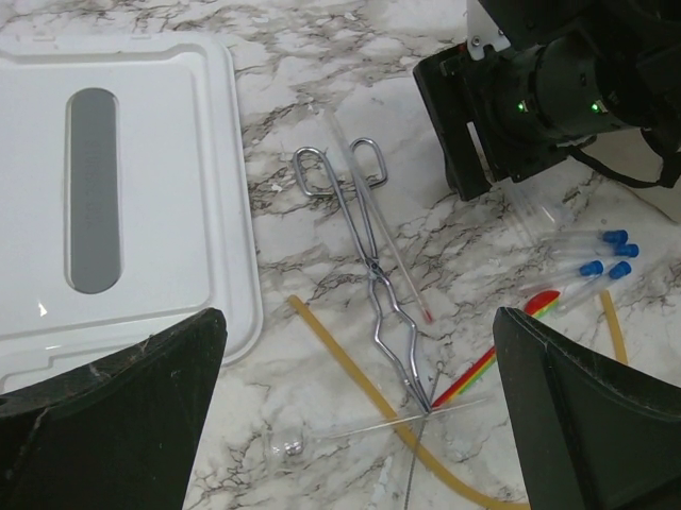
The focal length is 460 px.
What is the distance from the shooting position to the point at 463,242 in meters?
0.384

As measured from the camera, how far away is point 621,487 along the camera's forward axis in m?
0.070

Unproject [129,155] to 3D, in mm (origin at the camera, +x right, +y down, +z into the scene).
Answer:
(-160, -76, 368)

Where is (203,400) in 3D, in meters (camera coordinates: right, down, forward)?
(-0.038, 0.041, 0.133)

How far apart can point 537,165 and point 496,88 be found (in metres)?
0.063

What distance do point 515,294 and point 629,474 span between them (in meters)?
0.320

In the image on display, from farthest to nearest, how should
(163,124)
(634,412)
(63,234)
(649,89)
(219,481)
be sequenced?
1. (163,124)
2. (63,234)
3. (219,481)
4. (649,89)
5. (634,412)

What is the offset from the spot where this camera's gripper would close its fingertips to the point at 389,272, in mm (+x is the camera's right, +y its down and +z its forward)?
(33, -7, 219)

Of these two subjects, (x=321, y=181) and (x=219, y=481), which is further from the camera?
(x=321, y=181)

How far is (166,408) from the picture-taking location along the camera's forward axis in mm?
109

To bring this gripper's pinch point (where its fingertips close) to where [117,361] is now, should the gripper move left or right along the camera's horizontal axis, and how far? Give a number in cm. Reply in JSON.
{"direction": "left", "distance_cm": 5.3}

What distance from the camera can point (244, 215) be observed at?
0.360m

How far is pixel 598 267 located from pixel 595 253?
20mm

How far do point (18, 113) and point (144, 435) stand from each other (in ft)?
1.218

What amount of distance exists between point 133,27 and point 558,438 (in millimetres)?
472

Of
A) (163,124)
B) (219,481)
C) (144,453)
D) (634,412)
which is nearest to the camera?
(634,412)

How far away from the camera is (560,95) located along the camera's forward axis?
221 mm

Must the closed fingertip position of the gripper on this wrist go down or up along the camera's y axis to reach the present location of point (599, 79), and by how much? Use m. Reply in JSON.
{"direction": "up", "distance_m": 0.099}

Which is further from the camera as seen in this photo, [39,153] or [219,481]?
[39,153]

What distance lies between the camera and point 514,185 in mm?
407

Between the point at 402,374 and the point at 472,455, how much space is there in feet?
0.255

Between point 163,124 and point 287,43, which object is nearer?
point 163,124

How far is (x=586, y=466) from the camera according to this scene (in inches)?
3.22

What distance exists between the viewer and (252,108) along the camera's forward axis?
41.0 centimetres

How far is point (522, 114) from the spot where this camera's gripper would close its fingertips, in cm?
17.9

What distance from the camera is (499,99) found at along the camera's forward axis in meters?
0.274

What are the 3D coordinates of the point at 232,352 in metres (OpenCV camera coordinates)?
(-0.074, 0.068, 0.327)
